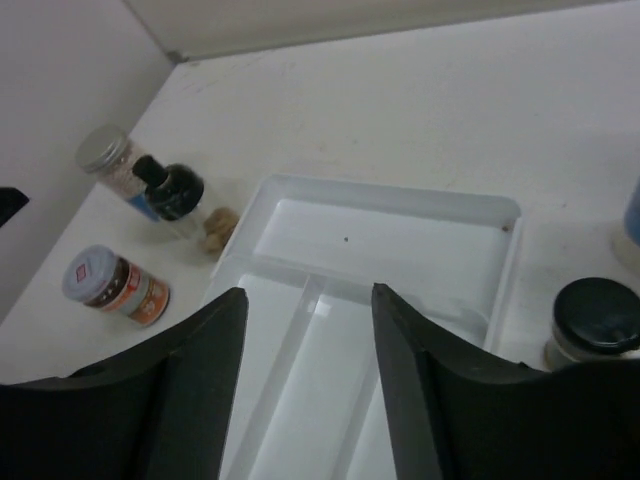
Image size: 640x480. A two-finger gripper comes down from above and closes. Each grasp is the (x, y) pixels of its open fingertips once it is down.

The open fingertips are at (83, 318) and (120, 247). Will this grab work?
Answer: Yes

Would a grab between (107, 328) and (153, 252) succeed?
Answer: No

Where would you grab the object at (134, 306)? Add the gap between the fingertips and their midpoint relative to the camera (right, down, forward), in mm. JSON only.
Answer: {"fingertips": [[85, 317], [130, 249]], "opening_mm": 84, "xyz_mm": [-230, 42, 422]}

